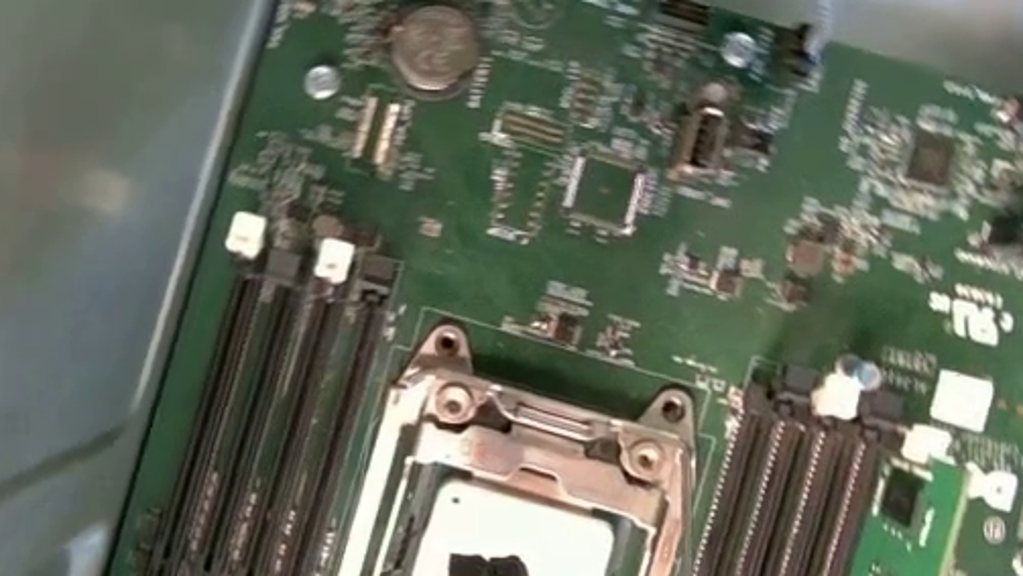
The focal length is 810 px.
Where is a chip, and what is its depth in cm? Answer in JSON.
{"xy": [934, 151], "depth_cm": 19.2}
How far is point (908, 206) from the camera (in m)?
0.193
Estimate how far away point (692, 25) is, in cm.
19.0
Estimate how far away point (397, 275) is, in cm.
18.9
